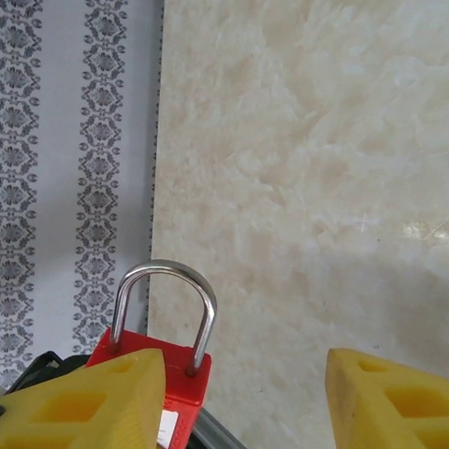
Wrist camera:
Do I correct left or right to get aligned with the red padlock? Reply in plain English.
Relative to my fingers, the red padlock is on my left.
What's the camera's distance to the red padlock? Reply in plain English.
Looking through the camera, the red padlock is about 121 millimetres away.
